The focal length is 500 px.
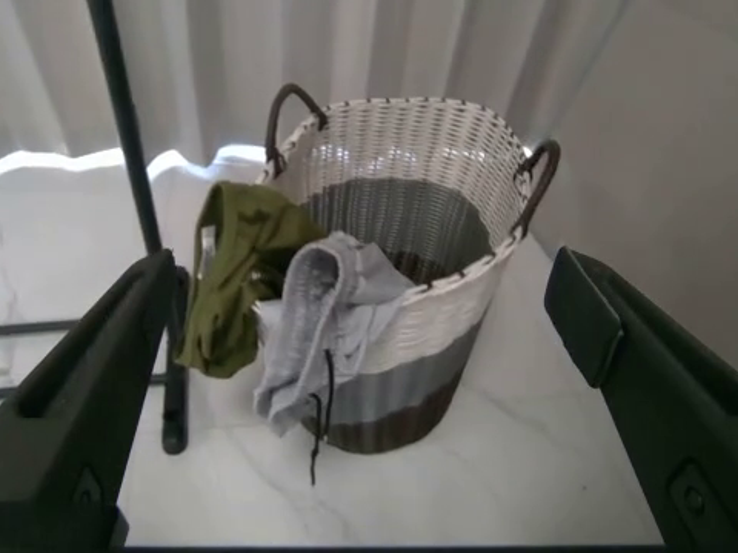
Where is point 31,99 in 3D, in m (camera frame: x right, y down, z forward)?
(-0.831, -0.439, 1.143)

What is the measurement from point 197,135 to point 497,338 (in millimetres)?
882

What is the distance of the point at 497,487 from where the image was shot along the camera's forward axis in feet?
2.734

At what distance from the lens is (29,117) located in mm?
1177

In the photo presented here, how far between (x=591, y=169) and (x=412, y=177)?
0.501 metres

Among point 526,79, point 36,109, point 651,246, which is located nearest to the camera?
point 651,246

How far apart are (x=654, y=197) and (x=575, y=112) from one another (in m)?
0.320

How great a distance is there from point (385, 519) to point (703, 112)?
0.869 m

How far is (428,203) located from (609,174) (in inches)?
18.00

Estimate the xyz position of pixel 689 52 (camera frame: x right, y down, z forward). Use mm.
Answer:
(566, -397, 921)

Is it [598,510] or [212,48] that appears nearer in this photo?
[598,510]

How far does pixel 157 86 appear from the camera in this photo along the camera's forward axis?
3.816 feet

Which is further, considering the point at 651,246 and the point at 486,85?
the point at 486,85

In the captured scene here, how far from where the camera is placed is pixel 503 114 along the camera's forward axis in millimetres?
1407

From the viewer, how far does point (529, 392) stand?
0.972m

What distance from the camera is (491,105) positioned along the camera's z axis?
1.380m

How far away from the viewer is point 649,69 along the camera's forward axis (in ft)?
3.282

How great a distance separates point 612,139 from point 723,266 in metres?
0.360

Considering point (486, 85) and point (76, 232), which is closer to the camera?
point (76, 232)

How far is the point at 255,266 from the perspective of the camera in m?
0.488

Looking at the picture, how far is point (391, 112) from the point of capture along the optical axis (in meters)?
0.779

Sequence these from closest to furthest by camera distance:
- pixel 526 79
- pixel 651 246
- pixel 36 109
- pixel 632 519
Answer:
pixel 632 519 → pixel 651 246 → pixel 36 109 → pixel 526 79

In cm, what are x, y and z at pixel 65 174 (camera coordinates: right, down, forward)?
(-79.4, -26.8, 122.5)
